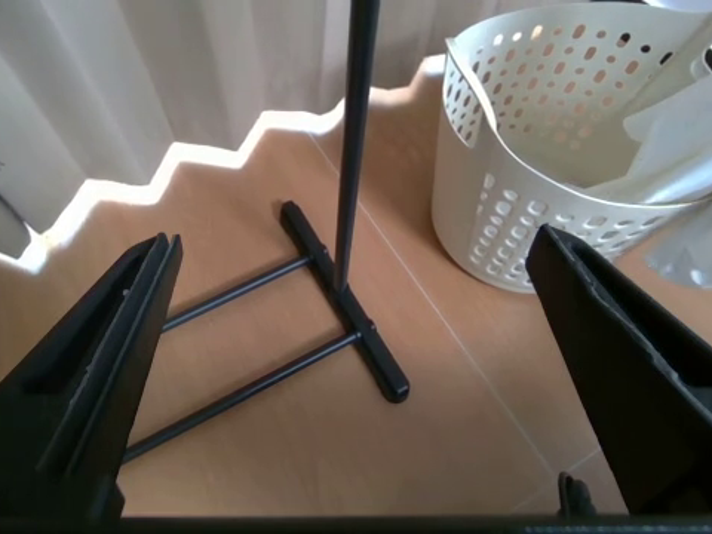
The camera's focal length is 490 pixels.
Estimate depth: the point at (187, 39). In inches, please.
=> Roughly 28.9 inches from the viewpoint.
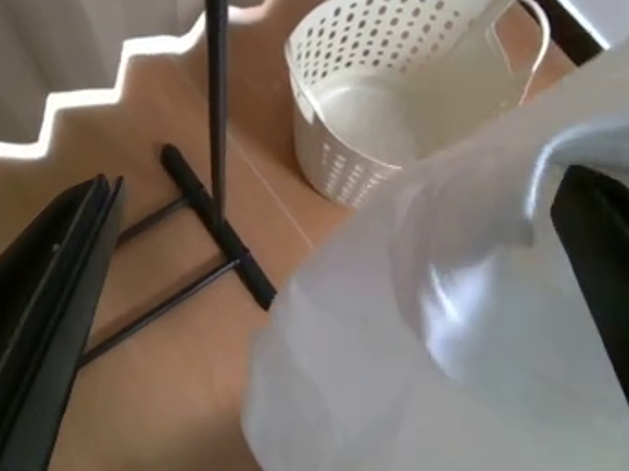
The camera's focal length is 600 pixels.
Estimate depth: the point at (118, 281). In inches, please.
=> Roughly 46.1 inches from the viewpoint.
